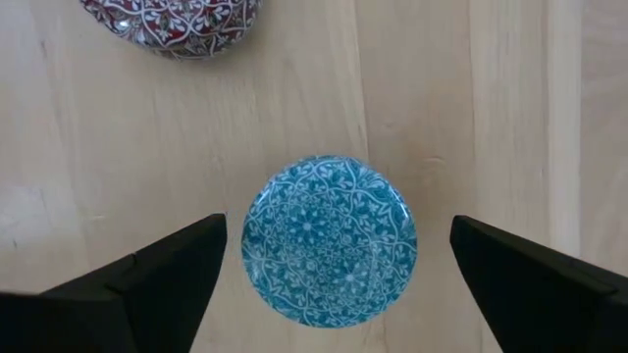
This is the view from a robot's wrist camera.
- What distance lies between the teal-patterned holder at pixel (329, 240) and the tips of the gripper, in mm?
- 7 mm
